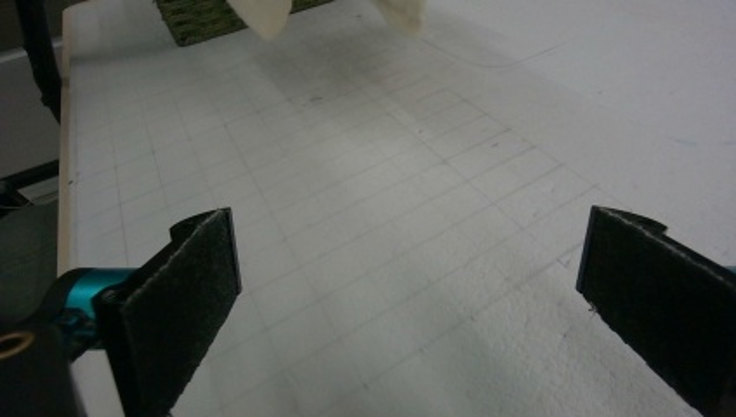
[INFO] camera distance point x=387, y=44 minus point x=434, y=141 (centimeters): 9.4
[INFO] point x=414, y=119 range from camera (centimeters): 23.9
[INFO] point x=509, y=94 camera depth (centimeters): 24.7
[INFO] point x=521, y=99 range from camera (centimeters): 24.1
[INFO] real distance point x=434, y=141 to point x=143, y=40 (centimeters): 33.5
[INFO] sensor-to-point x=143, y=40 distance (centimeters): 37.9
